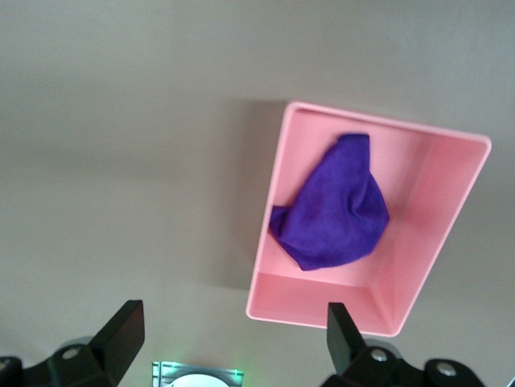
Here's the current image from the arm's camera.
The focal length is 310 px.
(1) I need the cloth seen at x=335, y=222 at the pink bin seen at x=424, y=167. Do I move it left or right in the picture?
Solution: Right
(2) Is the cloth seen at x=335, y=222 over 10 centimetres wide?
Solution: Yes
